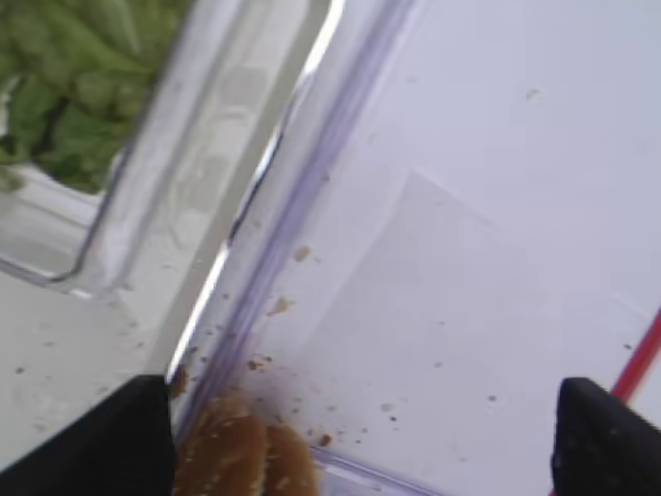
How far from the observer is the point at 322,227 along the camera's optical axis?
0.826ft

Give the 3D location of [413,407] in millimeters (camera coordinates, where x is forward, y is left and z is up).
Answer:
(272, -36, -69)

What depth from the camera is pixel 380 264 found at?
0.26m

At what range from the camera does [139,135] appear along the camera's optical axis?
22.3 cm

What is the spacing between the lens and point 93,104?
0.22 metres

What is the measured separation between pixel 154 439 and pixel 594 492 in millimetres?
73

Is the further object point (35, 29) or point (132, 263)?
point (132, 263)

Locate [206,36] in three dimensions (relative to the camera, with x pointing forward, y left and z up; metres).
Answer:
(0.229, 0.044, 0.075)

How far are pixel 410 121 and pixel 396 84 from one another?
0.048 feet

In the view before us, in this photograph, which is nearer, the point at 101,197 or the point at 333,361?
the point at 101,197

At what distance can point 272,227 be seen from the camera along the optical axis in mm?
251

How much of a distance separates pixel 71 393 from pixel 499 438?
0.596 feet

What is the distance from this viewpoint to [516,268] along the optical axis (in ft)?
0.85

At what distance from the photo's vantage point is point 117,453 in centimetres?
9.7

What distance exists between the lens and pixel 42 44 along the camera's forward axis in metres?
0.21

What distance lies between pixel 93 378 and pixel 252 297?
0.07 metres

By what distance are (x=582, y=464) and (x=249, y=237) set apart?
170mm

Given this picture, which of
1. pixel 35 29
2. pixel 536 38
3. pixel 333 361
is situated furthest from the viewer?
pixel 333 361

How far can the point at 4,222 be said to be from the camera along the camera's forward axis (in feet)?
0.80

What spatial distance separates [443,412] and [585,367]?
0.215 ft

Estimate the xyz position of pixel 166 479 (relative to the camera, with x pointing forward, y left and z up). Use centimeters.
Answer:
(11.7, 3.0, -4.2)

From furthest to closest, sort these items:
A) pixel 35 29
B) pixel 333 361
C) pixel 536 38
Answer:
1. pixel 333 361
2. pixel 536 38
3. pixel 35 29
